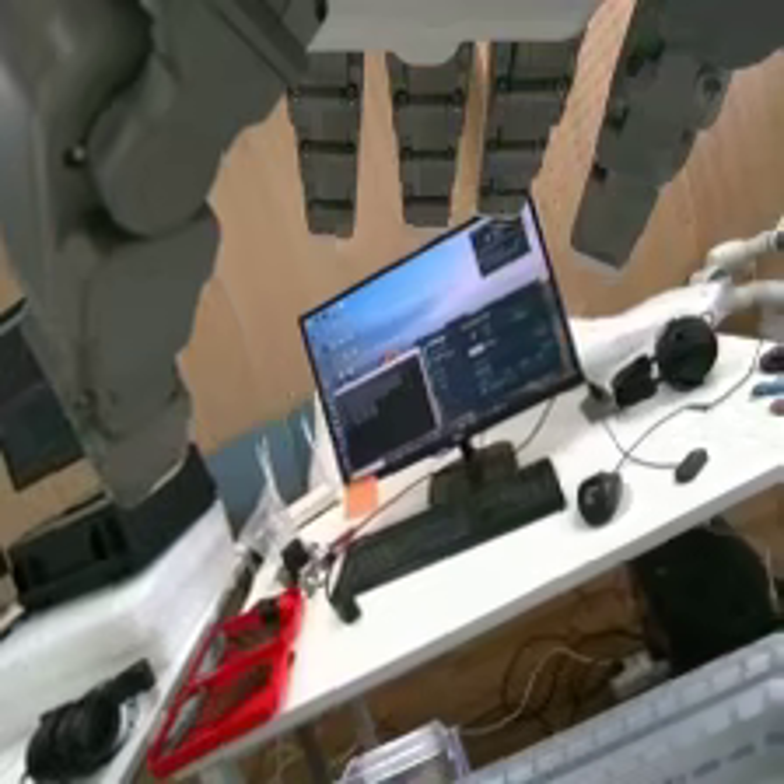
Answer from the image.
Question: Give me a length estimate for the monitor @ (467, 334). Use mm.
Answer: 530 mm

